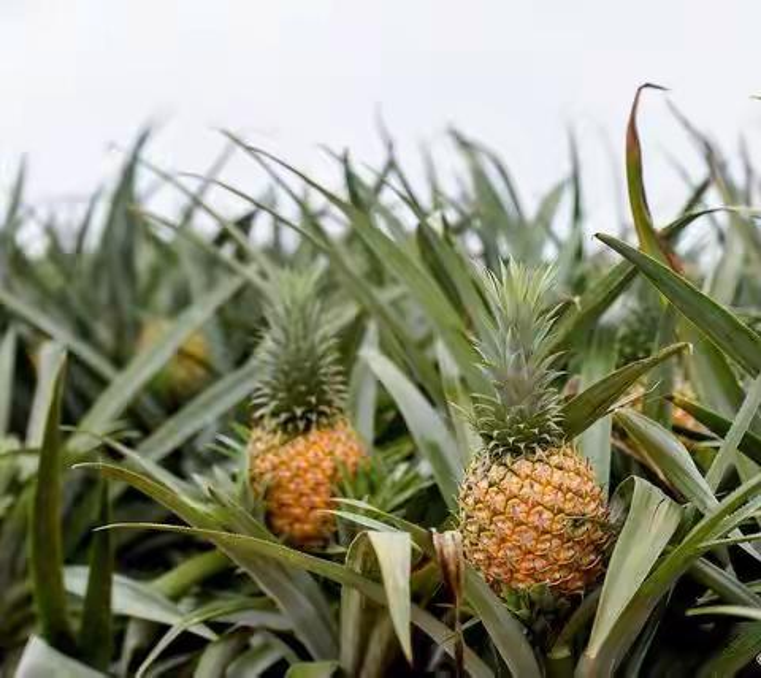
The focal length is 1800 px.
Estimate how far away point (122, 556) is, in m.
2.306
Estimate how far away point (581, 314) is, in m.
1.764
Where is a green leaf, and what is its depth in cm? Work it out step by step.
Pixel: (48, 506)
Edges: (48, 344), (51, 645)
Size in pixels = sqrt((51 - 48)^2 + (645 - 344)^2) = 301 px
Actual size ≈ 31.5 cm
Depth = focal length * actual size / size in pixels = 1800 * 31.5 / 301 = 188.4 cm
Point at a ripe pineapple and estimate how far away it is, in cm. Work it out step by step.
Pixel: (528, 455)
Edges: (509, 265), (541, 585)
Size in pixels = sqrt((541 - 509)^2 + (585 - 265)^2) = 322 px
Actual size ≈ 26.7 cm
Depth = focal length * actual size / size in pixels = 1800 * 26.7 / 322 = 149.3 cm
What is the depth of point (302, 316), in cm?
185.3
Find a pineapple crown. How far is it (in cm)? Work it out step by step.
Pixel: (517, 363)
Edges: (516, 262), (517, 453)
Size in pixels = sqrt((517 - 516)^2 + (453 - 262)^2) = 191 px
Actual size ≈ 16.0 cm
Depth = focal length * actual size / size in pixels = 1800 * 16.0 / 191 = 150.8 cm
